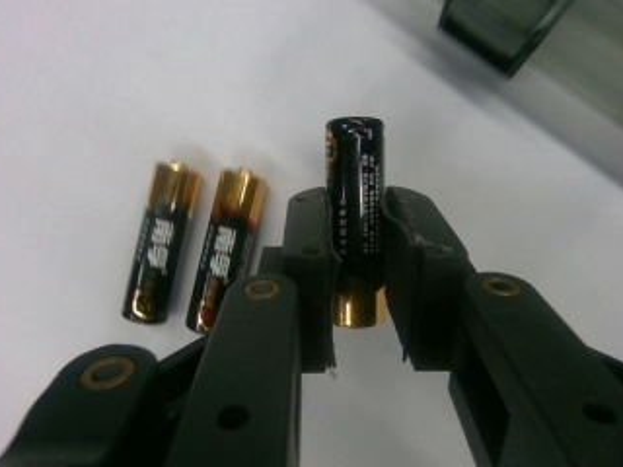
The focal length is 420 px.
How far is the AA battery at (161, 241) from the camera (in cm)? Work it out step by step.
Real size ≈ 4.9 cm
Endpoints: (142, 321), (180, 164)
Size in the image = √((180 − 142)² + (321 − 164)²) = 162 px
Depth = focal length × real size ÷ size in the image = 420 × 4.9 ÷ 162 = 12.7 cm
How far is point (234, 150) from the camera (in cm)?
13.6
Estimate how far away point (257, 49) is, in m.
0.135
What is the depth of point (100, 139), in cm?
14.1
